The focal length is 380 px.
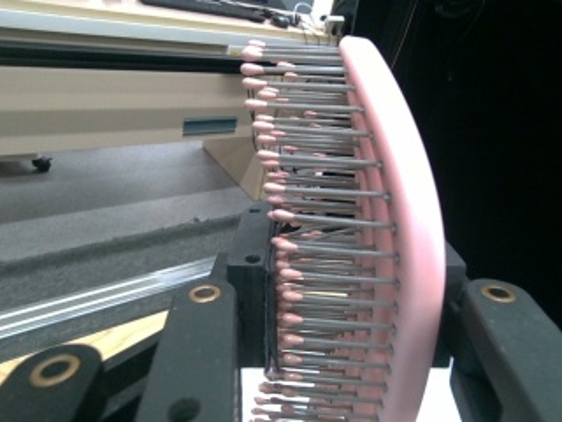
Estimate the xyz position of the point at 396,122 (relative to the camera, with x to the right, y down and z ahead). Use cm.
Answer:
(2.5, -1.9, 8.1)

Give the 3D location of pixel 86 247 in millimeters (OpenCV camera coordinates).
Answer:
(-676, 126, 1341)

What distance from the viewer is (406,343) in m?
0.08

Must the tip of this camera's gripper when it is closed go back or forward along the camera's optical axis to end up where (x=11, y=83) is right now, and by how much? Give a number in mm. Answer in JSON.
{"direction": "forward", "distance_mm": 931}

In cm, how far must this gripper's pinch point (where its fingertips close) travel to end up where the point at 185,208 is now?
158.1

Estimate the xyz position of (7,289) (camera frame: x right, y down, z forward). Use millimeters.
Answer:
(-807, 231, 1139)

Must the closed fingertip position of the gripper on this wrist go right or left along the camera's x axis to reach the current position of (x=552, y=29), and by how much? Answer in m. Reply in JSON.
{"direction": "right", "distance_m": 0.706}

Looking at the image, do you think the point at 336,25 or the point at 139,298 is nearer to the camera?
the point at 139,298

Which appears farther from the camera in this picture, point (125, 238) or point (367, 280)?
point (125, 238)

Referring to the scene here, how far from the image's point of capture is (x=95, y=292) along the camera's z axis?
46.64 inches

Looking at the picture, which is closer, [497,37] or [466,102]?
[497,37]

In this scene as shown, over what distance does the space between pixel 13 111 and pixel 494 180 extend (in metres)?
1.46

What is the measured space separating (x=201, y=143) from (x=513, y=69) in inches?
61.47

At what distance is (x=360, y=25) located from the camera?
1.21m

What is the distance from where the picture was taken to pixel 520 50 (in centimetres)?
106.8

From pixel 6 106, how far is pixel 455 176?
1410mm

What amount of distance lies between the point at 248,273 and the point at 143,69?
0.92 m

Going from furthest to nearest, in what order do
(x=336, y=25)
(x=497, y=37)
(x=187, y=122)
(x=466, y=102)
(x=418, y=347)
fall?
(x=336, y=25), (x=187, y=122), (x=466, y=102), (x=497, y=37), (x=418, y=347)

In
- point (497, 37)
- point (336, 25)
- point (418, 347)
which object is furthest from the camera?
point (336, 25)

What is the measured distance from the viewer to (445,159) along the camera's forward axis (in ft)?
4.43

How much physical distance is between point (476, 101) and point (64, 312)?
1.42 meters

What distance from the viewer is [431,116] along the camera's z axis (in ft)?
4.52

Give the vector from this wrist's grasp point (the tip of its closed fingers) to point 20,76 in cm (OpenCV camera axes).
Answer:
(-72.0, -37.3, 93.2)

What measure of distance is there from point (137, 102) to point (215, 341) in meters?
1.33

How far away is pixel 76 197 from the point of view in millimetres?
1552

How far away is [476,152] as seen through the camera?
48.95 inches

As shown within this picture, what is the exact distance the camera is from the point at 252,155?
1.72 metres
